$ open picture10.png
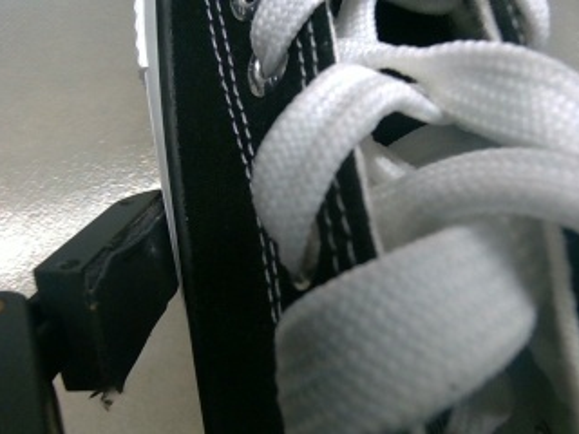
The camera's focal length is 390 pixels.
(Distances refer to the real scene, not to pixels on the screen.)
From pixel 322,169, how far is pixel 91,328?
2 in
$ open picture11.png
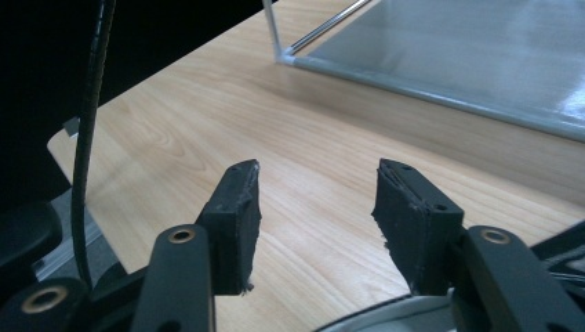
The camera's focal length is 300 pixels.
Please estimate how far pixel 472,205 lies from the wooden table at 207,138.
10 in
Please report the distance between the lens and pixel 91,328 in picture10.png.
3 in
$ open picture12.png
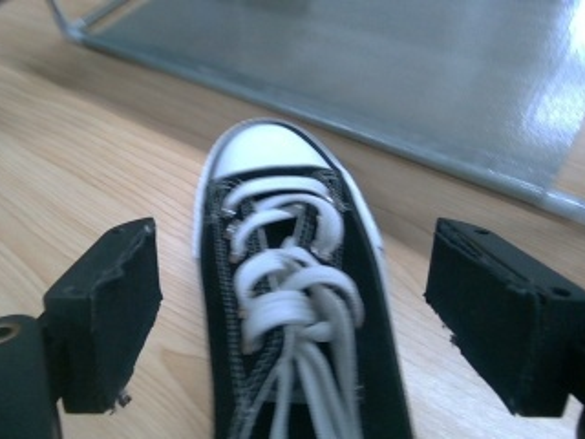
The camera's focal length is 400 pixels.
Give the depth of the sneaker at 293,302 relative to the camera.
5 in
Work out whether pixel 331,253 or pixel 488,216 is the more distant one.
pixel 488,216
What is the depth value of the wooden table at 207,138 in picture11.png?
13 in
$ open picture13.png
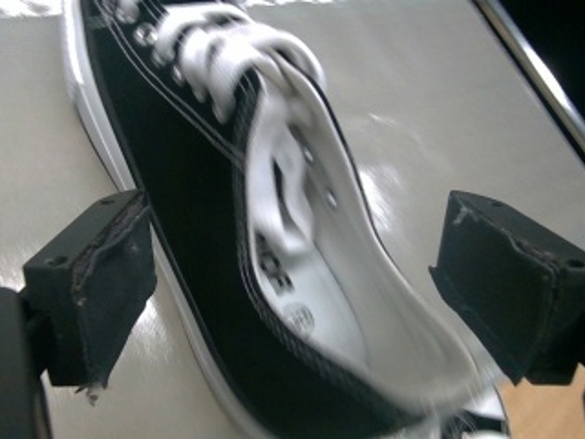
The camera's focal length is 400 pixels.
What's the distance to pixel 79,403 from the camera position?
11 in
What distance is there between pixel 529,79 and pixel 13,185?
28 in
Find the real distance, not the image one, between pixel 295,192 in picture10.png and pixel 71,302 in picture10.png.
2 in
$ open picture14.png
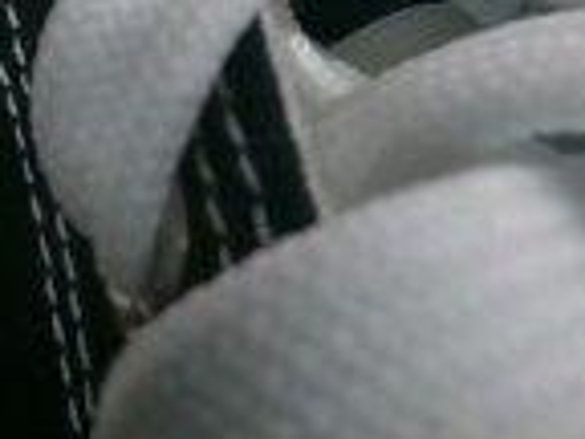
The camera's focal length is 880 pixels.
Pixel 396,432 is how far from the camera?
2 in
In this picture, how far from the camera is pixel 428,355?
2 in
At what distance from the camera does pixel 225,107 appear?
2 in
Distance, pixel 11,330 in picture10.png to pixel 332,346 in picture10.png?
2 in
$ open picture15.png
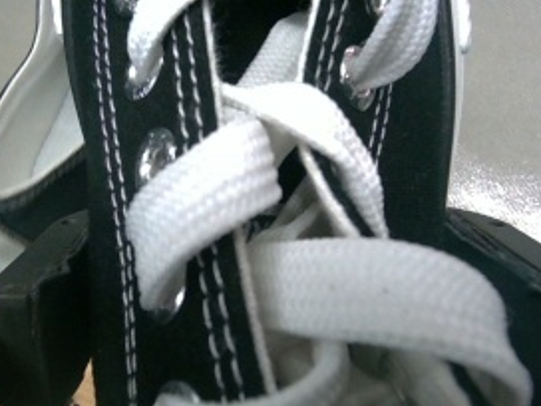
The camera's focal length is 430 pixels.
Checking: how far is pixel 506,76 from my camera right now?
15 in
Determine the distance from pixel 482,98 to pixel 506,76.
1 in
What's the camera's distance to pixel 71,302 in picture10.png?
3 in
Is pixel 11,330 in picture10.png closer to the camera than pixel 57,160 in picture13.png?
yes
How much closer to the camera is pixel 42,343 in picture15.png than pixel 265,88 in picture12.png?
10 in
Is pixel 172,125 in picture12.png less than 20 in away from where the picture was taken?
yes
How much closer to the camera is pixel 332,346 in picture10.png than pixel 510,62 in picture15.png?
13 in
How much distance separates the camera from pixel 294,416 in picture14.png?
2 in
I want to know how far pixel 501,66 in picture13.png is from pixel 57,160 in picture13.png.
25 in
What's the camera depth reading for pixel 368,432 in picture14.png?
2 in
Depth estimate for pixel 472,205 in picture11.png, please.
8 in
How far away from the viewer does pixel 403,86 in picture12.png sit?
12 in
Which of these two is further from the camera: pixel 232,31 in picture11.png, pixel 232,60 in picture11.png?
pixel 232,31 in picture11.png
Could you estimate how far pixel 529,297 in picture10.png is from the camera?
2 in
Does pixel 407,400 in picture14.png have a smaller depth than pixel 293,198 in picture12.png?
yes
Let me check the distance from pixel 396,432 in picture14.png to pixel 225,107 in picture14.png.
1 in
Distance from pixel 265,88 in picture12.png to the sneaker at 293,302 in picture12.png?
9 in
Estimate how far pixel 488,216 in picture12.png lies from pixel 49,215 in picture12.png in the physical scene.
11 in
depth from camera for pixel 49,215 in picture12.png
10 in
